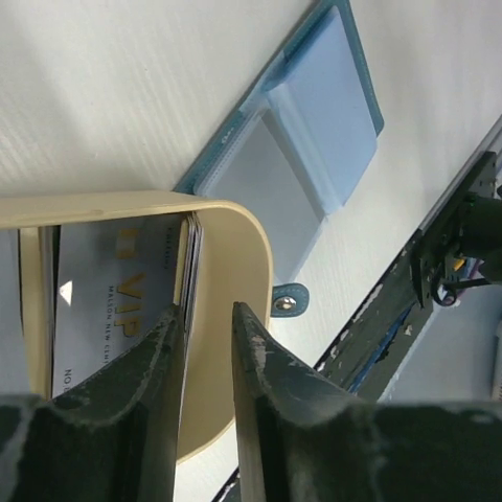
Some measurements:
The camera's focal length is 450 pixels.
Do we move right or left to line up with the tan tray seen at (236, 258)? right
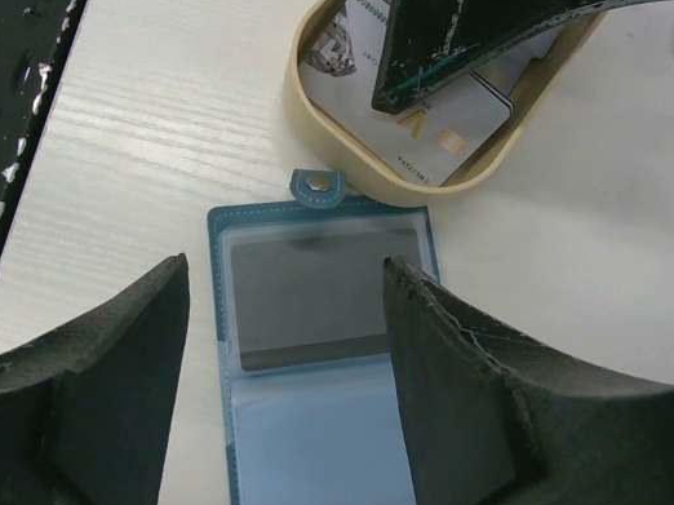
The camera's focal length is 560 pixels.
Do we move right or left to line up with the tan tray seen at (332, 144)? right
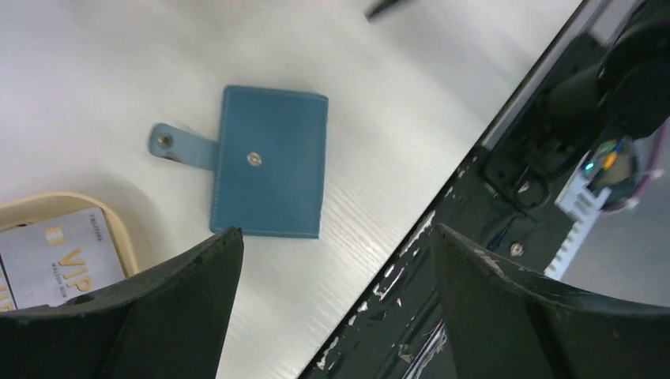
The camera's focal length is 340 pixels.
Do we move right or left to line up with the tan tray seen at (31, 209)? left
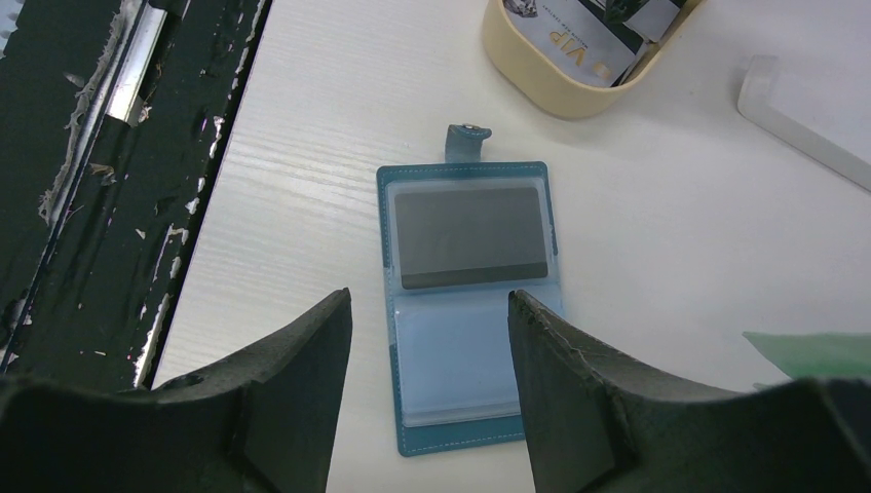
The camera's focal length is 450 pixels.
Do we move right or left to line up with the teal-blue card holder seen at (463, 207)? right
